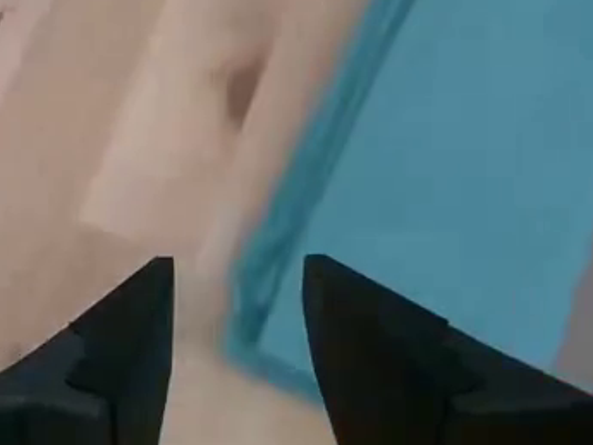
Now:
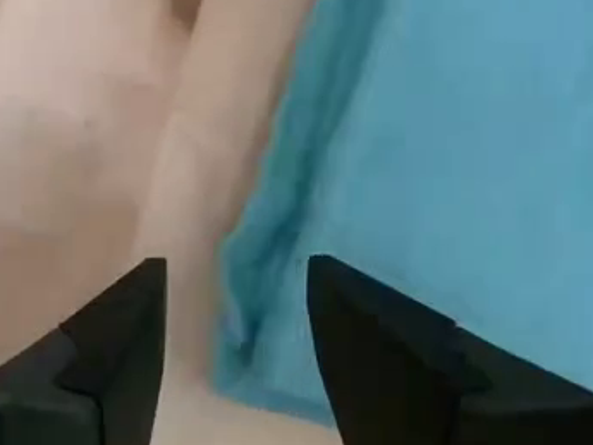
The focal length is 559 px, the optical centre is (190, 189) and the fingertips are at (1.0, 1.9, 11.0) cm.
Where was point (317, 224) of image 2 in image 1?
[309, 233]
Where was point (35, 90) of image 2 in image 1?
[138, 159]
